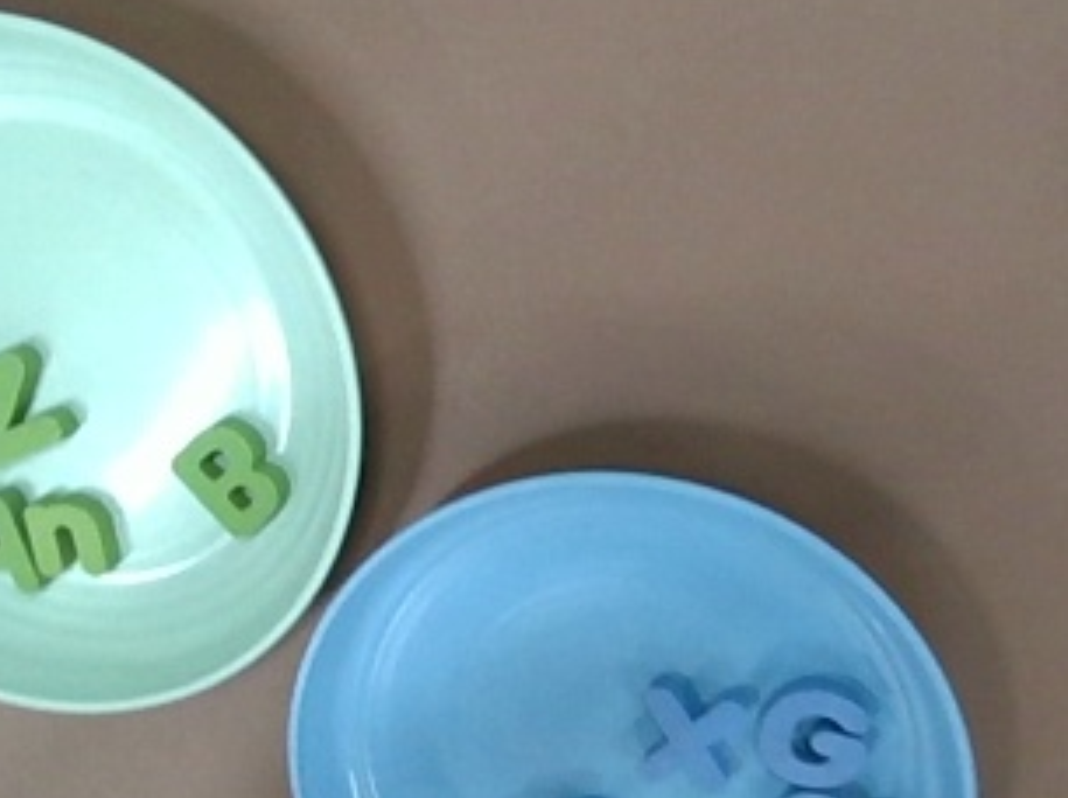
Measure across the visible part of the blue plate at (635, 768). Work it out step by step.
Real size: about 19.7 cm
Opposite edges: (292, 775), (971, 775)
Size in the image = 971 - 292 = 679 px
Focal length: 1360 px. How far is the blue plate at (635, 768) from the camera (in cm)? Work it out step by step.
Distance = focal length * real size / size in the image = 1360 * 19.7 / 679 = 39.5 cm
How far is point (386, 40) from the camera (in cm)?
35.4
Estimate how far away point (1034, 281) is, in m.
0.353
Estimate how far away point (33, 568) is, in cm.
40.4
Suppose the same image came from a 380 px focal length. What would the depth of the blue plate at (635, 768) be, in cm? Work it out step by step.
Distance = focal length * real size / size in the image = 380 * 19.7 / 679 = 11.0 cm
